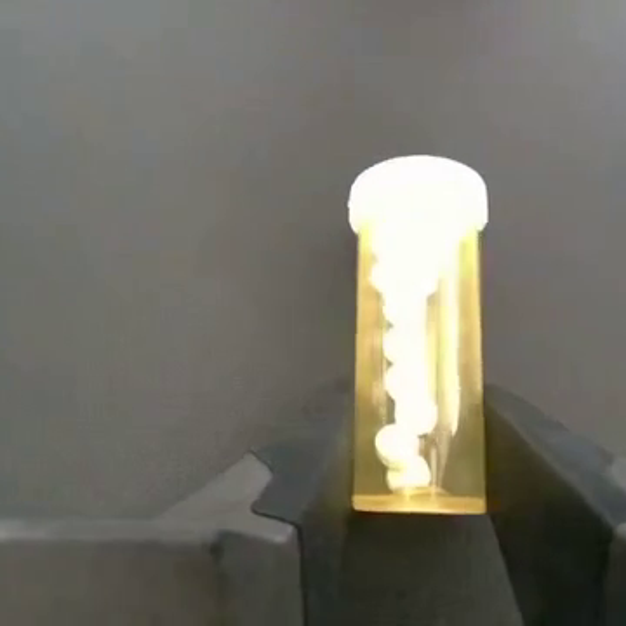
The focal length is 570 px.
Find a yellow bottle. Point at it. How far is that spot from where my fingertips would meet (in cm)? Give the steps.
Where the fingertips would meet: pixel (411, 416), depth ≈ 11.0 cm
Yellow bottle: pixel (418, 193), depth ≈ 10.4 cm
Forward = object depth - fingertip depth = 10.4 - 11.0 = -0.6 cm
Right of the fingertips ≈ 0.1 cm
Down from the fingertips ≈ -4.2 cm
Total distance = √(forward² + right² + down²) = √((-0.6)² + 0.1² + (-4.2)²) = 4.2 cm
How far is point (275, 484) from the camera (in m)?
0.07
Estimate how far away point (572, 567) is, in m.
0.07
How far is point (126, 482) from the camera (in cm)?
10.0
